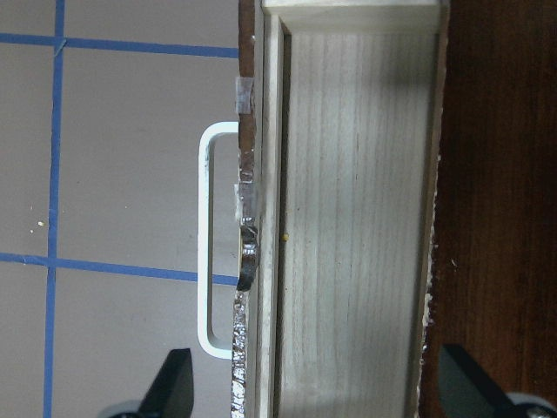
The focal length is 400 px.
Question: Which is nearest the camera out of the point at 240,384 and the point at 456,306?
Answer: the point at 456,306

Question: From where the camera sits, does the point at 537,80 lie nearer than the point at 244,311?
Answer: yes

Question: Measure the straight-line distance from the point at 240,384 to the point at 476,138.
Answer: 20 centimetres

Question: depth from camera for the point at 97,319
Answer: 45 centimetres

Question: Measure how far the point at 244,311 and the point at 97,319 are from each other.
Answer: 28 centimetres

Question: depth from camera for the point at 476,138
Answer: 21 centimetres

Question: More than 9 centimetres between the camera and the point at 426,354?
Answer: yes

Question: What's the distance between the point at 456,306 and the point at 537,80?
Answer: 12 centimetres

